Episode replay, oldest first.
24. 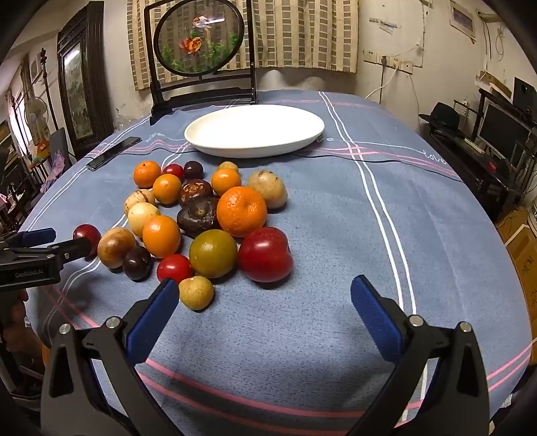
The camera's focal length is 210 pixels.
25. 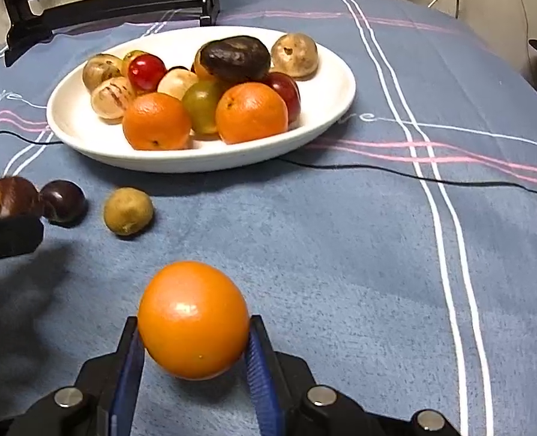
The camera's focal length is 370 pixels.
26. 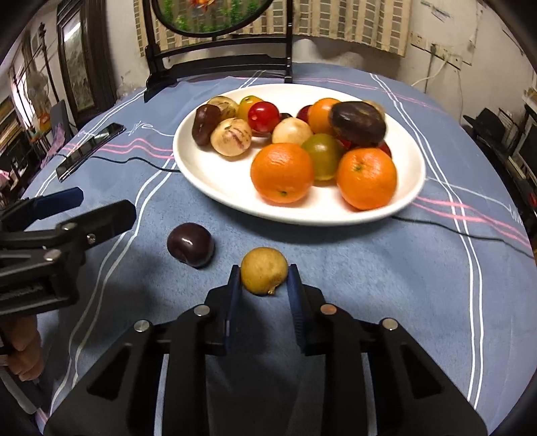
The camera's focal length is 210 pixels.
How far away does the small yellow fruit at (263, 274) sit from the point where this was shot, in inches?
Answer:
4 inches
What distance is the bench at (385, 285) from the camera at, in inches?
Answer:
5 inches
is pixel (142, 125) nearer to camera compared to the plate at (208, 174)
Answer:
No
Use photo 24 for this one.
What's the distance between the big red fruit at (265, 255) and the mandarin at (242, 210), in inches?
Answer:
2 inches
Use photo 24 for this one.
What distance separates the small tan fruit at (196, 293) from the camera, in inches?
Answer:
5 inches
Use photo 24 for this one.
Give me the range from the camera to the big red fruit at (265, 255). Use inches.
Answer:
5 inches
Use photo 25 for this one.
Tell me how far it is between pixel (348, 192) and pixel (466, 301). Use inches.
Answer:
4 inches
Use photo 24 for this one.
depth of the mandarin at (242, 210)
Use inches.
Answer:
7 inches
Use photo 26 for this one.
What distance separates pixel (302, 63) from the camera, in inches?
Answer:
19 inches
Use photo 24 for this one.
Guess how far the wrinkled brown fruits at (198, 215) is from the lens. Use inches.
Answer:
8 inches
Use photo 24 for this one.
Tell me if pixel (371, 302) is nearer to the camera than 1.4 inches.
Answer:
No
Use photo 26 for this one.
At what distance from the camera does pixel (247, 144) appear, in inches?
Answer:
7 inches
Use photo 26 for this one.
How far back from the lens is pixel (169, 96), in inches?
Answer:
14 inches
